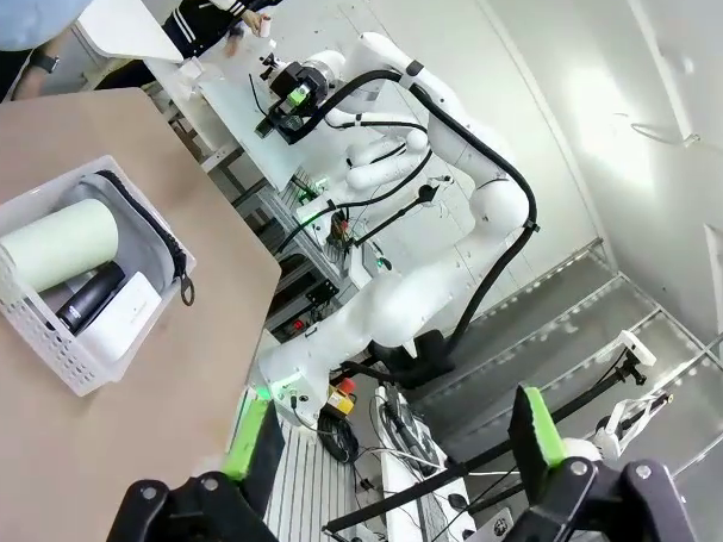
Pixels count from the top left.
From the lens, the spot at pixel (569,209) is about 3.3 metres away.
From the lens, the spot at pixel (675,354) is about 2.5 metres away.
From the lens, the spot at pixel (524,105) is about 2.9 metres away.
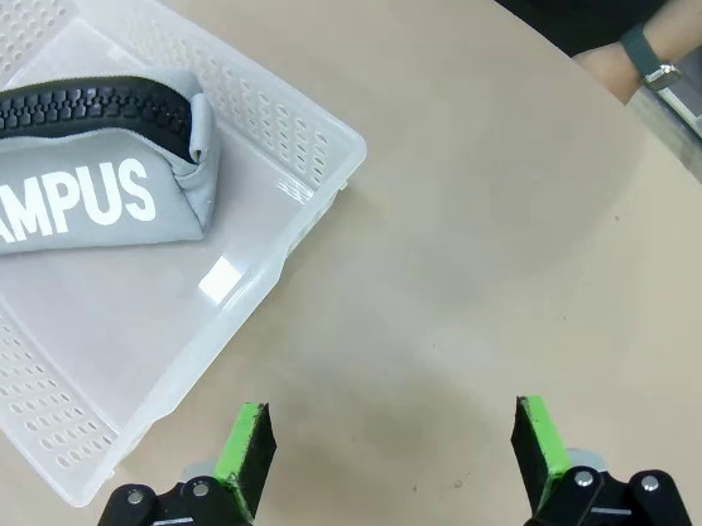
From the lens, the spot at pixel (19,401) is about 0.2 metres away.
From the lens, the spot at pixel (548,125) is about 0.3 metres away.
From the lens, the spot at pixel (594,290) is about 0.3 metres away.
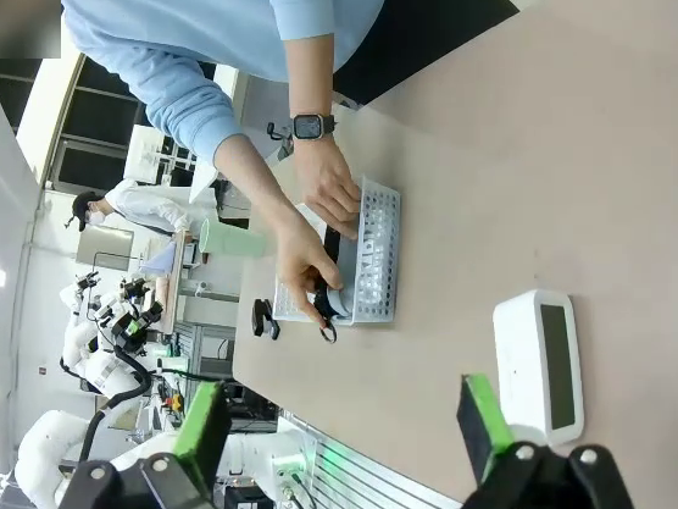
From the lens, the spot at pixel (199,350) is about 2.4 metres away.
From the lens, the spot at pixel (21,110) is about 4.5 metres away.
From the lens, the spot at pixel (487,308) is about 0.5 metres away.
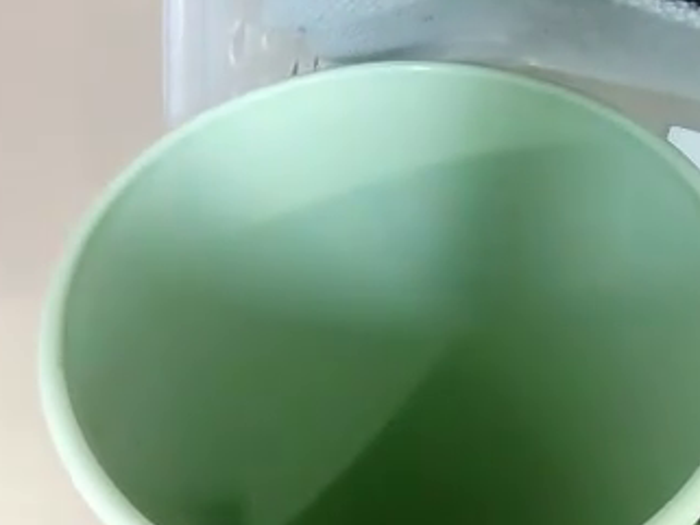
From the lens, the spot at pixel (650,136) is about 0.1 metres away.
From the lens, the spot at pixel (38,441) is about 0.3 metres away.
From the lens, the spot at pixel (179,295) is about 0.1 metres away.
